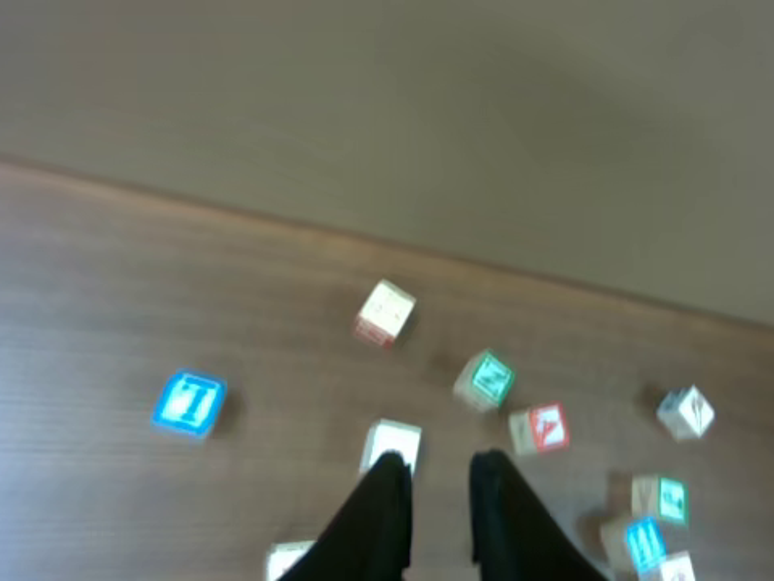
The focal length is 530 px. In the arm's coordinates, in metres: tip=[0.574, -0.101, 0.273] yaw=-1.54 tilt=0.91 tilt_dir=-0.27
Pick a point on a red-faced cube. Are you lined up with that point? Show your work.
Red-faced cube: at (387, 309)
Where the gripper would land if it went straight down: (291, 502)
Offset right in the picture ≈ 0.049 m
Offset up in the picture ≈ 0.130 m
Picture right, in the arm's axes = (cos(yaw), sin(yaw)) = (cos(-1.54), sin(-1.54)) = (0.031, -1.000)
Picture up, in the arm's axes = (-sin(yaw), cos(yaw)) = (1.000, 0.031)
Move = offset right × picture right + offset up × picture up = 0.049 × (0.031, -1.000) + 0.130 × (1.000, 0.031) = (0.132, -0.045) m
Target = tip + move = (0.574, -0.101) + (0.132, -0.045) = (0.706, -0.146) m
Length of the move = √(0.132² + (-0.045)²) = 0.139 m
Lined up (within 0.02 m)? 0.139 ≥ 0.02, so no
